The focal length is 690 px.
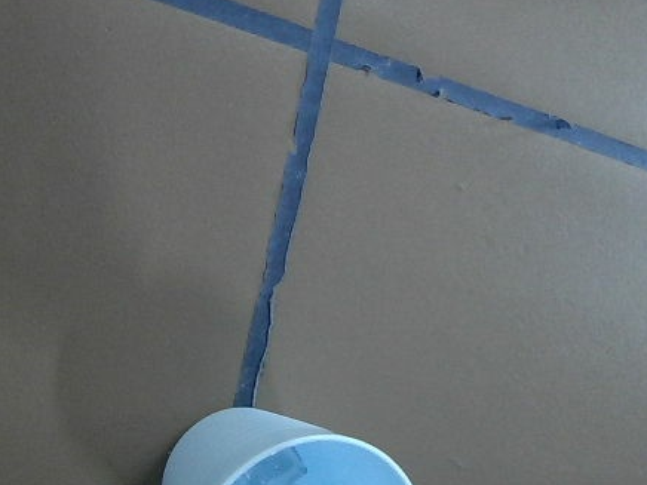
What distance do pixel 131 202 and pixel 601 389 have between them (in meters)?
0.25

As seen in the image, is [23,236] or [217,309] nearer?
[23,236]

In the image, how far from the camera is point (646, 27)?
0.36 metres

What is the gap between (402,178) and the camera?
0.30 m

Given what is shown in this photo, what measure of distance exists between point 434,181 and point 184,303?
0.12m

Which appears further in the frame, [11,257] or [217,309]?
[217,309]

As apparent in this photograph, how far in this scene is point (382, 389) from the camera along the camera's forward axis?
0.30 meters

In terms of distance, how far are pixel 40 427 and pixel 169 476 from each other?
50mm

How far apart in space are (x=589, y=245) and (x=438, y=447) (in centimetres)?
12.5

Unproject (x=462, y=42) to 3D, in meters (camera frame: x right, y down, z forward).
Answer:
(0.063, -0.090, 0.315)

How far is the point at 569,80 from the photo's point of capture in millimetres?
339

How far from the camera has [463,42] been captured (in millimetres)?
315

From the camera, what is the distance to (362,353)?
0.970 ft

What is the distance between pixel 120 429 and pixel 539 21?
10.27 inches

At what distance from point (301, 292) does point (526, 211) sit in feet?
0.39

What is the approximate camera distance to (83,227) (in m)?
0.25

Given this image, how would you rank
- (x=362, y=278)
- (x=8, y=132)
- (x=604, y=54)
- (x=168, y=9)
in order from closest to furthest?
1. (x=8, y=132)
2. (x=168, y=9)
3. (x=362, y=278)
4. (x=604, y=54)

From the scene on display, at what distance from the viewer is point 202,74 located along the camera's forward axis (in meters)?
0.27

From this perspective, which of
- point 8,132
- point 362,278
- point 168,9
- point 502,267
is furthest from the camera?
point 502,267

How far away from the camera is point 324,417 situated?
0.946 feet

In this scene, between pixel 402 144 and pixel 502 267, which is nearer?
pixel 402 144

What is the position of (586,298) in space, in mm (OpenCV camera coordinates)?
(130, 28, 343)

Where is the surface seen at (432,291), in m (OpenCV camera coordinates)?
(0.049, 0.022, 0.309)
